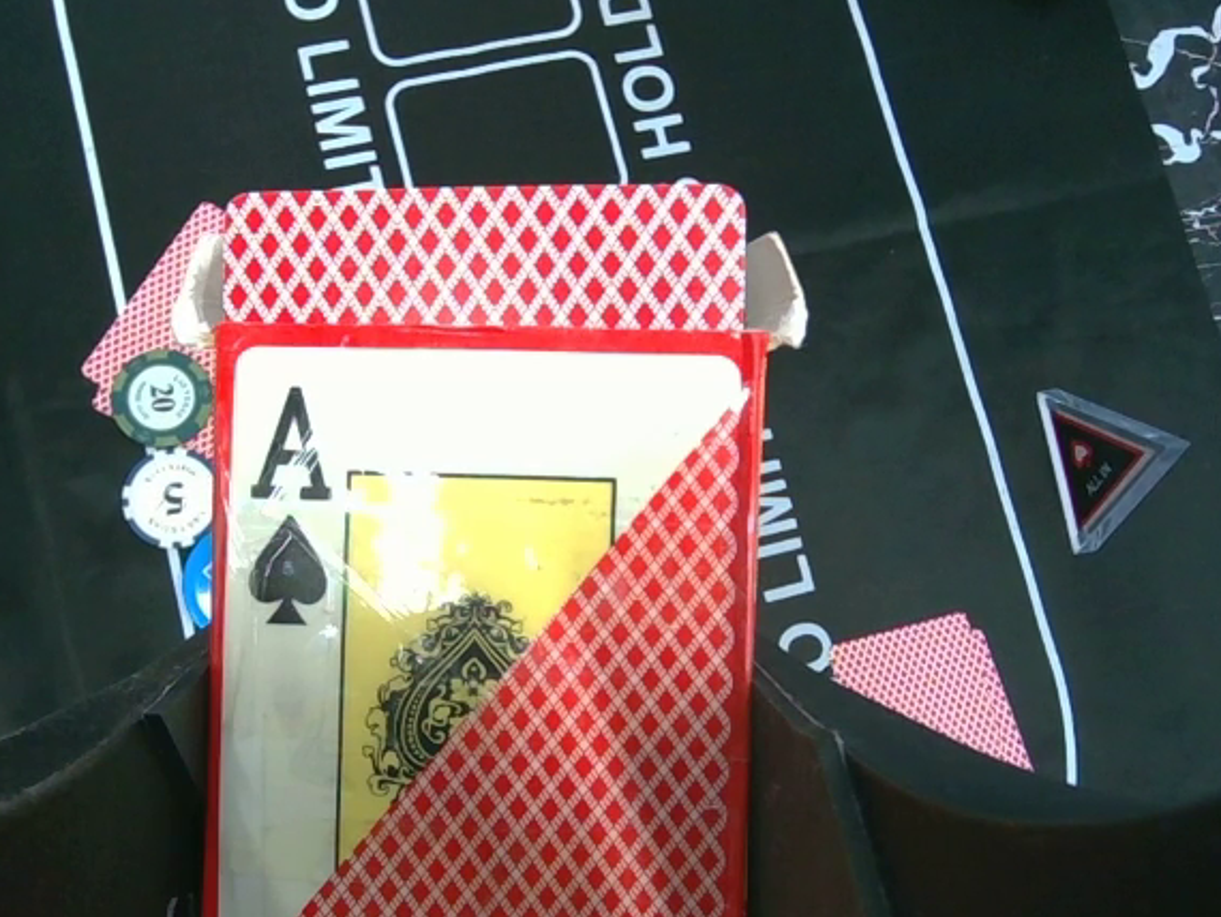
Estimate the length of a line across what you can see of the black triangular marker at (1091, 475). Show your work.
True size ~ 5.5 cm
Edges: (1069, 533), (1116, 413)
Size in pixels = sqrt((1116 - 1069)**2 + (533 - 413)**2) = 129 px
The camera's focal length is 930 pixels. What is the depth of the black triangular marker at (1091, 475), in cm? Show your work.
Distance = focal length * true size / size in pixels = 930 * 5.5 / 129 = 39.7 cm
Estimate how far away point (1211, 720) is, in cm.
39.2
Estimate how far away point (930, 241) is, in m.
0.409
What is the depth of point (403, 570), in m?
0.108
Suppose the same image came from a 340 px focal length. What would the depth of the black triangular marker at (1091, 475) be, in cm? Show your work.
Distance = focal length * true size / size in pixels = 340 * 5.5 / 129 = 14.5 cm
